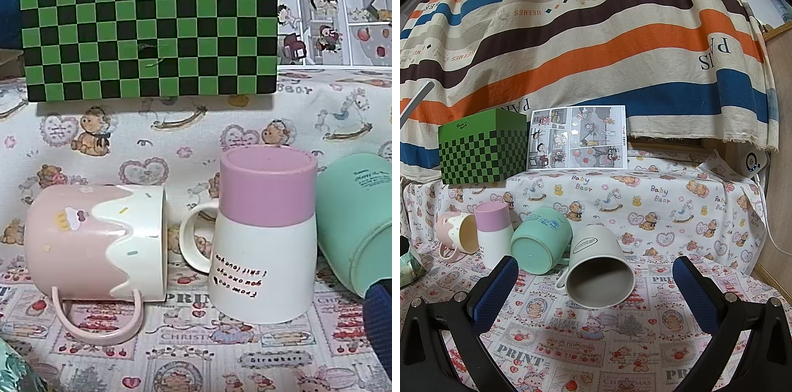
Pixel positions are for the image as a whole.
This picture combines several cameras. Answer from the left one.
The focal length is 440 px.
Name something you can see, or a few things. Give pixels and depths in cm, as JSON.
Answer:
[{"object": "mint mug", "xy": [381, 234], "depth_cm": 26.4}, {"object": "pink-and-cream mug", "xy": [98, 248], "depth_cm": 26.8}, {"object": "green checkered box", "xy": [148, 8], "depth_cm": 26.2}]

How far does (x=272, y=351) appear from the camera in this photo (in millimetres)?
261

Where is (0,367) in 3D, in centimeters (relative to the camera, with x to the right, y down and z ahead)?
(-9.1, 8.4, 18.1)

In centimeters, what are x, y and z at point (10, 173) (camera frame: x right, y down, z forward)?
(-14.2, -1.6, 31.4)

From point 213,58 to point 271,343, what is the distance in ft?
0.626

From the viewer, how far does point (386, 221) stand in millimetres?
260

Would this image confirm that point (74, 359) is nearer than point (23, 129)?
Yes

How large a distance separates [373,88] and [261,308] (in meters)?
0.187

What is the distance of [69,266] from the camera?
0.270 metres

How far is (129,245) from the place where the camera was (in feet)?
0.881

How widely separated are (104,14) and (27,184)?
5.62 inches

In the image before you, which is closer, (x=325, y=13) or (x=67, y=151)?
(x=67, y=151)

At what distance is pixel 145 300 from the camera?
0.287m

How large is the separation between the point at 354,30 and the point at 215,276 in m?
0.280

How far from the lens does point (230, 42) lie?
27.5cm

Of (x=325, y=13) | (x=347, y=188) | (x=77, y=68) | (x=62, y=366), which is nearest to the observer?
(x=62, y=366)

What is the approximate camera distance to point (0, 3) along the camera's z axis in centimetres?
32.0

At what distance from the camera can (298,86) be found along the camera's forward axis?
314mm
